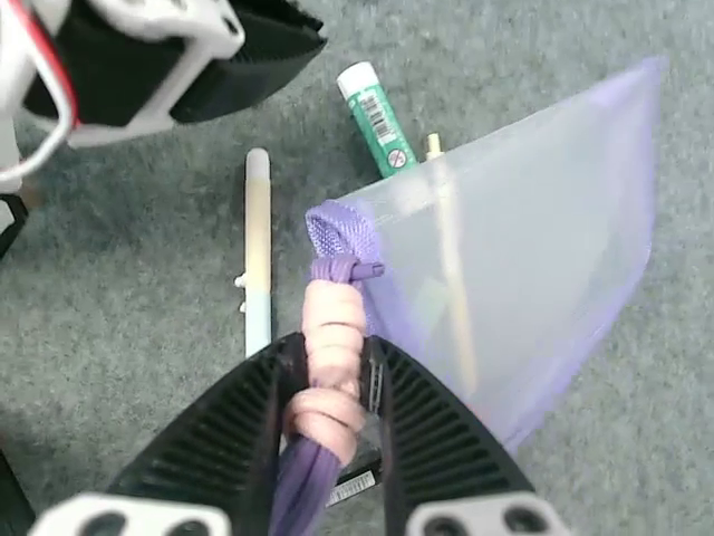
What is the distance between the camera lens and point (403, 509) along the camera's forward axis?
0.261 ft

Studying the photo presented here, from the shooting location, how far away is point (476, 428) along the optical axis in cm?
9.7

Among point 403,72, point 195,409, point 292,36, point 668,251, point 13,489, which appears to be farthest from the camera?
point 668,251

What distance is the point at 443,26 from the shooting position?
29.5 centimetres

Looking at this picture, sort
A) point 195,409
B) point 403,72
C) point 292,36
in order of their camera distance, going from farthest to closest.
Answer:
1. point 403,72
2. point 292,36
3. point 195,409

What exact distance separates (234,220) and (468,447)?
0.630 ft

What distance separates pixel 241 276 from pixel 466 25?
198 mm

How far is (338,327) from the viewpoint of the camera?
13.3cm

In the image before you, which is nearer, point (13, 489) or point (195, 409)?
point (195, 409)

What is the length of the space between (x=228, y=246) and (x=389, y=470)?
18.5cm

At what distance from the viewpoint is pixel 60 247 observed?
23.3cm

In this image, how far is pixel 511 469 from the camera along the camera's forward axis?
0.086m

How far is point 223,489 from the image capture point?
0.264ft

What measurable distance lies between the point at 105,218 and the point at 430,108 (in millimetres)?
180

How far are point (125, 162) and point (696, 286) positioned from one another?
346mm

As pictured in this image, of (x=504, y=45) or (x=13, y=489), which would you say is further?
(x=504, y=45)

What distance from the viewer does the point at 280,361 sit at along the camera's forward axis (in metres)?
0.119

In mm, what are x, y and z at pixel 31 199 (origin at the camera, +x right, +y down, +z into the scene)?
(-155, -32, 232)

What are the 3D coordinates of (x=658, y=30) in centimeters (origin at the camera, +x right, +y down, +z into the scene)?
(19.5, -16.0, 33.8)

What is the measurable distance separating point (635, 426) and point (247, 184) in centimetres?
26.6

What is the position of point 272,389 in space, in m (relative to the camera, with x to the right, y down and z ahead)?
(-0.021, 0.026, 0.109)

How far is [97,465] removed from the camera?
229mm

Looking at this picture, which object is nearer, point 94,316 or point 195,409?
point 195,409
